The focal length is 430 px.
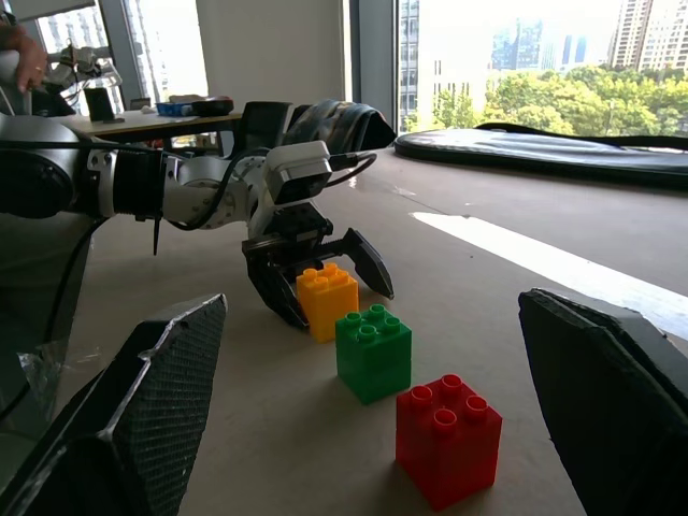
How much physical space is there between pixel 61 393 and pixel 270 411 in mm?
129

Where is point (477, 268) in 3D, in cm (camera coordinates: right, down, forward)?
(12.2, 0.7, 36.6)

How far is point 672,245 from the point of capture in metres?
0.383

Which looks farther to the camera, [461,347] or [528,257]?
[528,257]

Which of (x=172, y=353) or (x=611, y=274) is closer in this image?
(x=172, y=353)

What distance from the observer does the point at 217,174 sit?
38.1cm

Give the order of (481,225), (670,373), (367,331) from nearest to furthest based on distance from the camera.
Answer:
(670,373)
(367,331)
(481,225)

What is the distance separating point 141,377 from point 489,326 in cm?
26.2

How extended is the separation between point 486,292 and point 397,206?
23.1 cm

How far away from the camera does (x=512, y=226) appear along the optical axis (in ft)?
1.484

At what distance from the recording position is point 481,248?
402 mm

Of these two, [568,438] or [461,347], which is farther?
[461,347]

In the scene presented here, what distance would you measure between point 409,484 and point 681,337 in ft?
0.670

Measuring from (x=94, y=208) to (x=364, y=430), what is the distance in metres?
0.295

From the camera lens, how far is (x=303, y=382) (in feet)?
0.820

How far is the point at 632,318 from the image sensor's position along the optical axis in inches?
2.85

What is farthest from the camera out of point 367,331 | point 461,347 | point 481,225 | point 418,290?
point 481,225

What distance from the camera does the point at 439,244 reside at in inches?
16.37

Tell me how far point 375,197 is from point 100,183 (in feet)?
1.120

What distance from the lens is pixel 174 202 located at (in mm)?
373

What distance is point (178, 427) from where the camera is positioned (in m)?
0.074

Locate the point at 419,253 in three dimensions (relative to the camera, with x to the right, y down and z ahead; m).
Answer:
(0.079, -0.006, 0.402)

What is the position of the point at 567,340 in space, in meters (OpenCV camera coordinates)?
(0.043, 0.015, 0.078)
